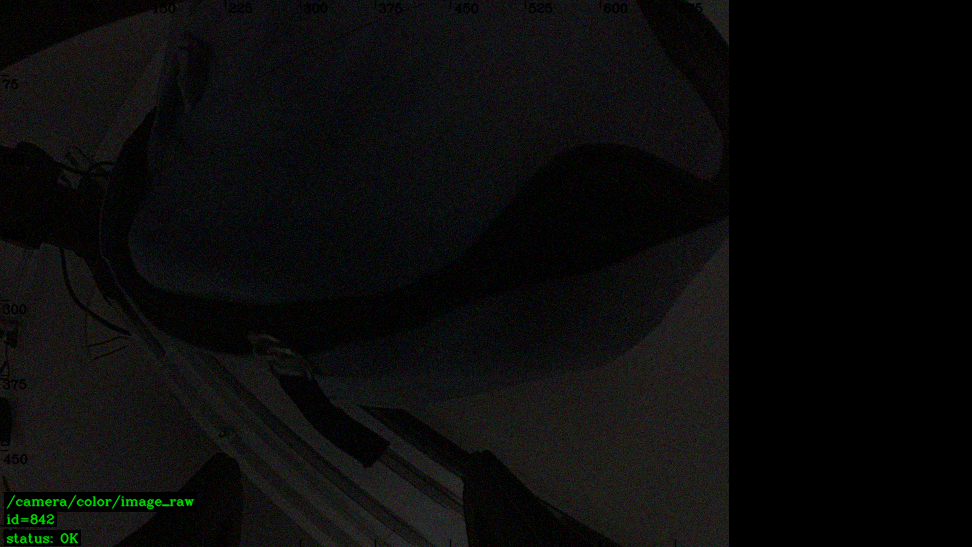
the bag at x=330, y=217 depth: 16 cm
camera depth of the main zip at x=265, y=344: 9 cm
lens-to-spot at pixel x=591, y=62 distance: 14 cm
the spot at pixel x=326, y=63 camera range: 18 cm
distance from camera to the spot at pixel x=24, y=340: 43 cm
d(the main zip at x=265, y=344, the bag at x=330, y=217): 8 cm
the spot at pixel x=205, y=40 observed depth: 19 cm
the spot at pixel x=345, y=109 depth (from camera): 17 cm
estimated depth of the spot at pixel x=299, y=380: 10 cm
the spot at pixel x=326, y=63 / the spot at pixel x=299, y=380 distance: 15 cm
